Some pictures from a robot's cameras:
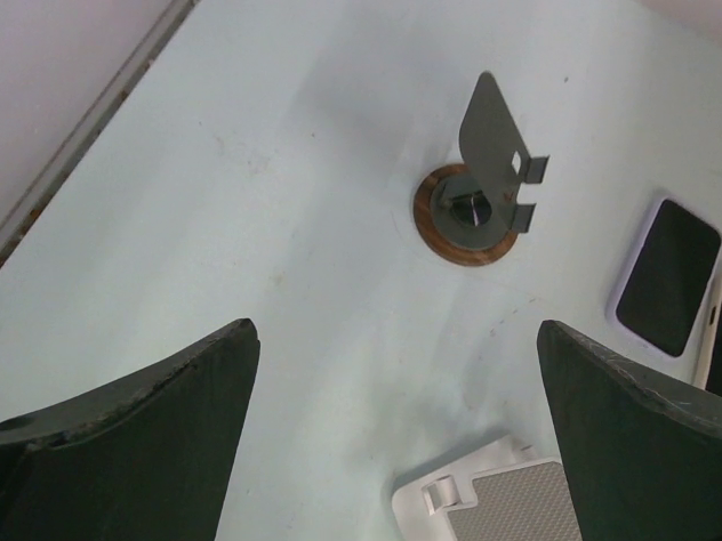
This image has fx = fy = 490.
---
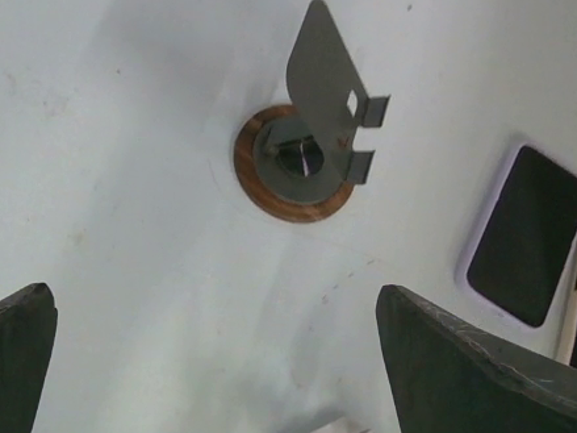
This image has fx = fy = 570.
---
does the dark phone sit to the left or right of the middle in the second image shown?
right
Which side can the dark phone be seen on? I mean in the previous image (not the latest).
right
